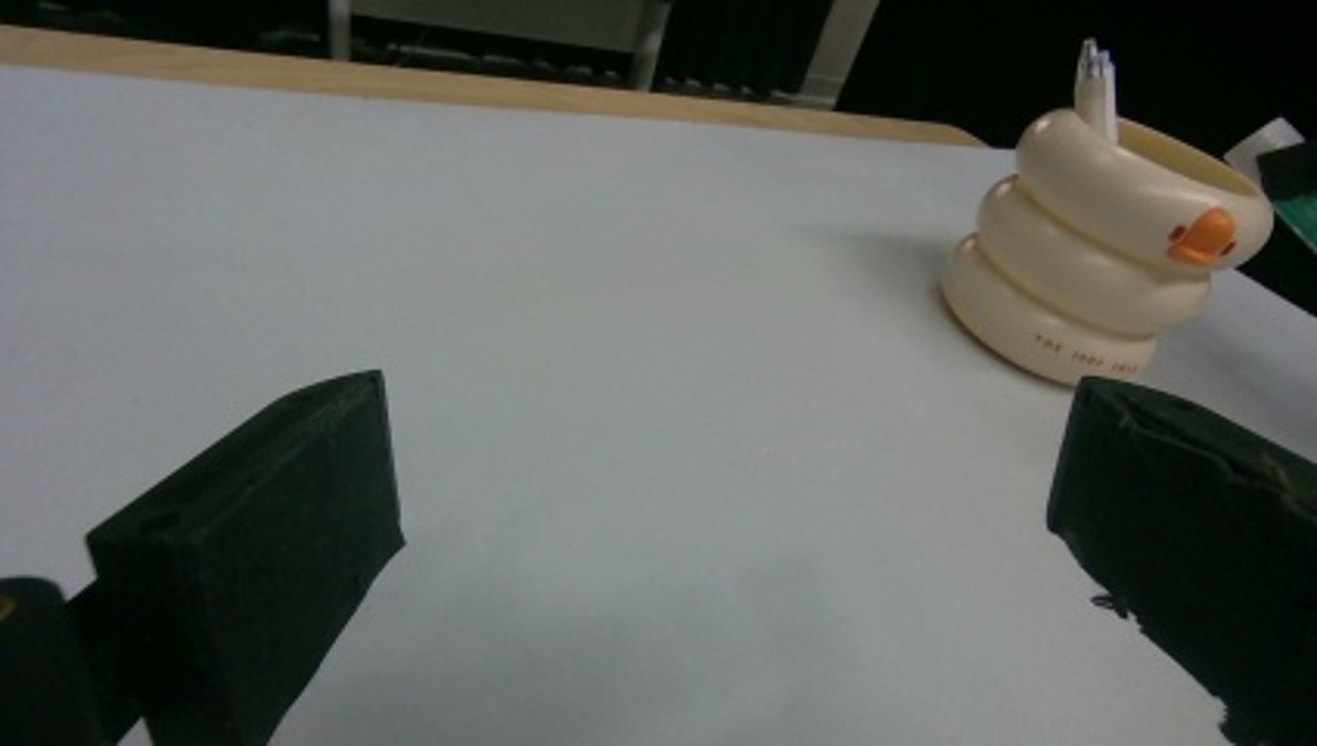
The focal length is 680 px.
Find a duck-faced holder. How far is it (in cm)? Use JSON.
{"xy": [1116, 219], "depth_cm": 26.2}
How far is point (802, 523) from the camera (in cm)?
20.4
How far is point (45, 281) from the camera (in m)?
0.190
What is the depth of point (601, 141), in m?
0.375
